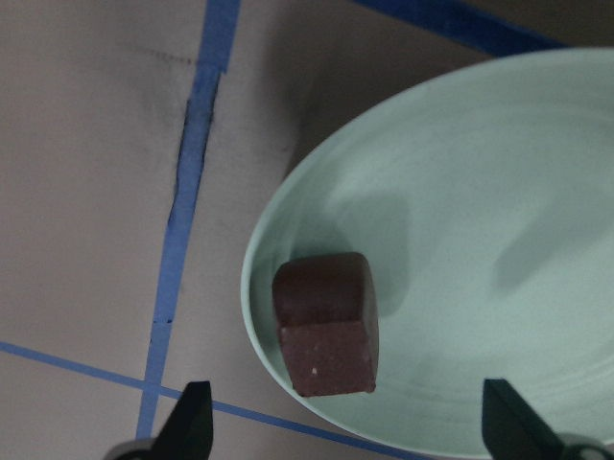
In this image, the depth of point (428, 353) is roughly 0.22 meters.
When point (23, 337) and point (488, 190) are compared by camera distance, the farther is point (23, 337).
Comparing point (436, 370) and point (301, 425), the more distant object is point (301, 425).
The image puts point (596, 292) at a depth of 0.18 meters.
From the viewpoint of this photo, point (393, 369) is 0.22 meters away.
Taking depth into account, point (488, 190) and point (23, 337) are 0.25 meters apart.
